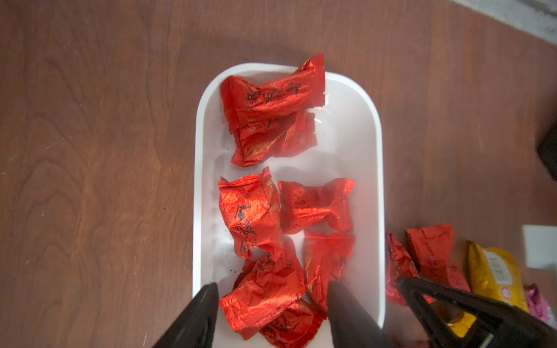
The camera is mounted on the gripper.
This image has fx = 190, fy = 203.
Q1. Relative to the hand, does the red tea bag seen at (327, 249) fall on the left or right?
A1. For the red tea bag seen at (327, 249), it's right.

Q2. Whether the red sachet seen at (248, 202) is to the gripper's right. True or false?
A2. False.

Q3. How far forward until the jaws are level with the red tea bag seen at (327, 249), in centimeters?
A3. 8.6 centimeters more.

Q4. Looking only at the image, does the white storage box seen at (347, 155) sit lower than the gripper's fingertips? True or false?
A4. False.

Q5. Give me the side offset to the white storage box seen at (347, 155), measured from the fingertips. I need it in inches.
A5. 3.4 inches to the right, more or less.

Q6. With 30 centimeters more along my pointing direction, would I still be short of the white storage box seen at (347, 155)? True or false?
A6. False.

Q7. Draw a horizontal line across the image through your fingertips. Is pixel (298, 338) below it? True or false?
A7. True.

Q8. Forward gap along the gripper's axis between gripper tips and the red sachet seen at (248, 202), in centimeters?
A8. 9.1 centimeters or so.

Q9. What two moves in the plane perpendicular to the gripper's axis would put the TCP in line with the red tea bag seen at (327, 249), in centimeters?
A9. Aligning the claw with the red tea bag seen at (327, 249) in the tool frame takes 5.4 centimeters to the right and 6.7 centimeters down.

